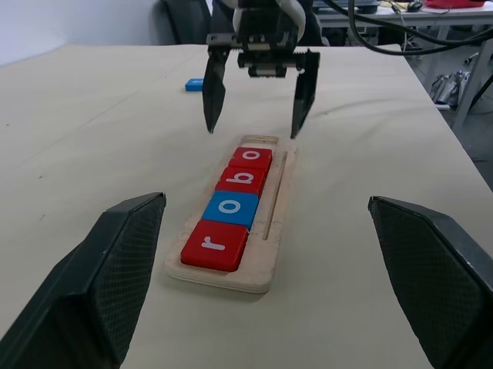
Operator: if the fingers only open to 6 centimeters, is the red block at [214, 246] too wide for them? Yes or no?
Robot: No.
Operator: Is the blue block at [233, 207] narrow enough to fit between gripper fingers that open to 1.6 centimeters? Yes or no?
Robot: No.
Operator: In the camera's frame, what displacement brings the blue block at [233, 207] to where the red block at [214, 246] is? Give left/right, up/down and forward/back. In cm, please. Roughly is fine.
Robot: 1 centimeter left, 2 centimeters down and 3 centimeters back.
